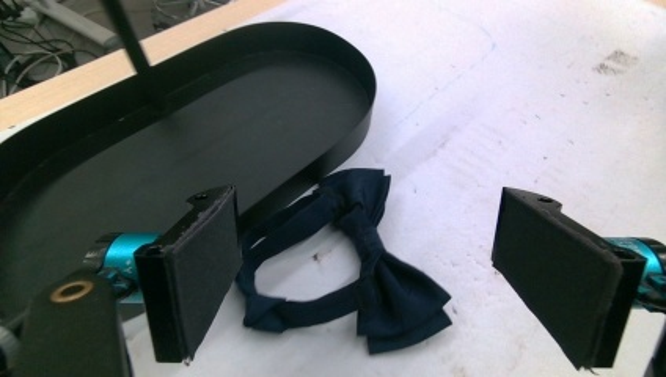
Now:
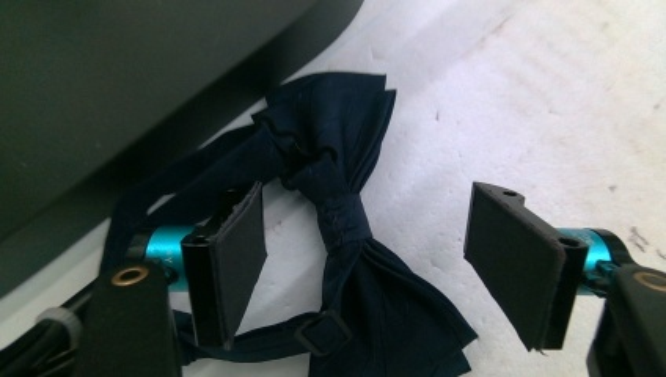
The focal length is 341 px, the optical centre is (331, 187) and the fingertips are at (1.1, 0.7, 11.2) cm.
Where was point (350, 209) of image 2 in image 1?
[372, 234]
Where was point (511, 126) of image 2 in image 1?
[457, 194]
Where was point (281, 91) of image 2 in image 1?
[327, 179]
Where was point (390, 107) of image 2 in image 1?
[388, 184]
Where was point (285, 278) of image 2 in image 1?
[335, 282]
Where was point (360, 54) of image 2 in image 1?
[368, 160]
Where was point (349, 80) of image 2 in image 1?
[364, 172]
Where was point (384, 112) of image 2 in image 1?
[385, 186]
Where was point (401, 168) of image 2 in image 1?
[397, 218]
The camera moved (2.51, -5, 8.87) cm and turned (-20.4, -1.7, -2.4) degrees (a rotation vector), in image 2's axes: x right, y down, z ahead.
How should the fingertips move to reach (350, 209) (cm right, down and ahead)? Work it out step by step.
Same point in image 1: (372, 234)
Lens distortion: small
With the camera's turn undone = (372, 234) rotated by (20.4, 1.7, 2.4) degrees = (384, 113)
Parallax in y = 113 - 209 = -96 px
Pixels from centre = 113 - 187 = -74 px
Depth = (focal length · move down - pixels from centre · move ahead) / parallax = (341 · (-5) - (-74) · 8.87) / (-96) = (-1705 - (-656.38)) / (-96) = -1048.62 / (-96) = 10.9 cm
Right of the camera = (x - centre x) · depth / focal length = (350 - 331) · 10.9 / 341 = 0.6 cm
Down from the camera = (y - centre y) · depth / focal length = (209 - 187) · 10.9 / 341 = 0.7 cm
Offset = (right, down, depth) - fingertips = (0.6, 0.7, 10.9) - (1.1, 0.7, 11.2) = (-0.5, 0.0, -0.3) cm
Is that point where the fingertips would close? yes
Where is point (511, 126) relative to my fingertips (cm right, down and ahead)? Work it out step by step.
Same point in image 1: (457, 194)
Lens distortion: small
With the camera's turn undone = (457, 194) rotated by (20.4, 1.7, 2.4) degrees = (478, 74)
Parallax in y = 74 - 126 = -52 px
Pixels from centre = 74 - 187 = -113 px
Depth = (focal length · move down - pixels from centre · move ahead) / parallax = (341 · (-5) - (-113) · 8.87) / (-52) = (-1705 - (-1002.31)) / (-52) = -702.69 / (-52) = 13.5 cm
Right of the camera = (x - centre x) · depth / focal length = (511 - 331) · 13.5 / 341 = 7.1 cm
Down from the camera = (y - centre y) · depth / focal length = (126 - 187) · 13.5 / 341 = -2.4 cm
Offset = (right, down, depth) - fingertips = (7.1, -2.4, 13.5) - (1.1, 0.7, 11.2) = (6.0, -3.1, 2.3) cm
Is that point where the fingertips would close? no
